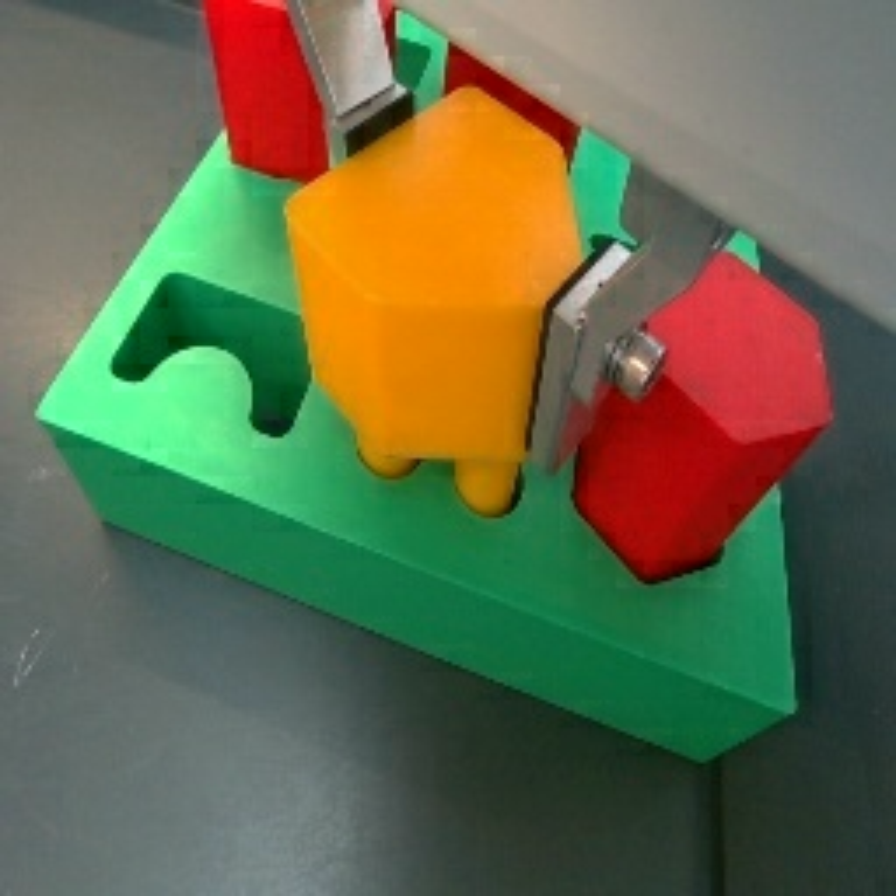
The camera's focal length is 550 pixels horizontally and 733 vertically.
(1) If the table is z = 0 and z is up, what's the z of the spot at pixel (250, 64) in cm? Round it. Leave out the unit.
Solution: 8
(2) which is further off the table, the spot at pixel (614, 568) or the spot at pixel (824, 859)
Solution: spot at pixel (614, 568)
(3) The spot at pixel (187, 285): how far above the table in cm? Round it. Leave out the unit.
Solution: 5
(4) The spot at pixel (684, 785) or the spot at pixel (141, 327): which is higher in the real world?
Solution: spot at pixel (141, 327)
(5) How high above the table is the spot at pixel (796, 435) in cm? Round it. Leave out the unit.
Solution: 10
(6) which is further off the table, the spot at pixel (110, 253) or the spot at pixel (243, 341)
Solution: spot at pixel (243, 341)
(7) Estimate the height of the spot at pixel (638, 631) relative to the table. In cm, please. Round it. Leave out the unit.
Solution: 5
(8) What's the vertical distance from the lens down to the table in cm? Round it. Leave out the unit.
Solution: 19
